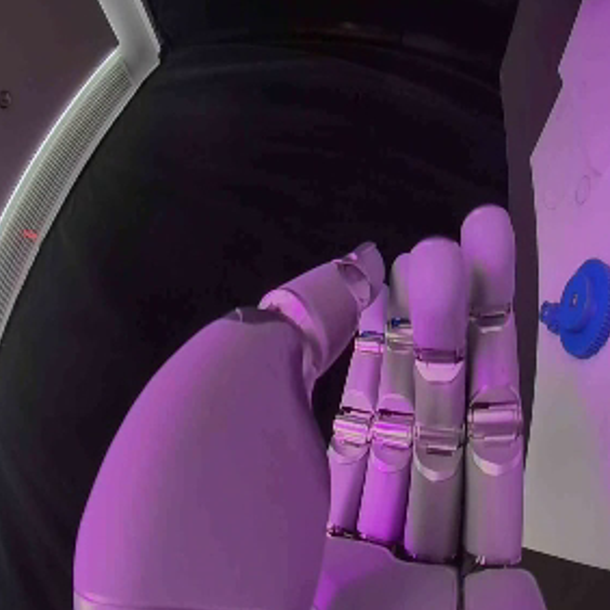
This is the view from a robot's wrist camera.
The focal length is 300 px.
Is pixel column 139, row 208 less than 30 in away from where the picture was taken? No
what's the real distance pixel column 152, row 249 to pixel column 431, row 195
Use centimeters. 82.0 cm
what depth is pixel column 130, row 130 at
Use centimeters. 122.1 cm
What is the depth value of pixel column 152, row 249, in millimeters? 855 mm
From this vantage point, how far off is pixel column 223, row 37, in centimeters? 136.7 cm
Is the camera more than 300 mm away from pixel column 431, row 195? Yes
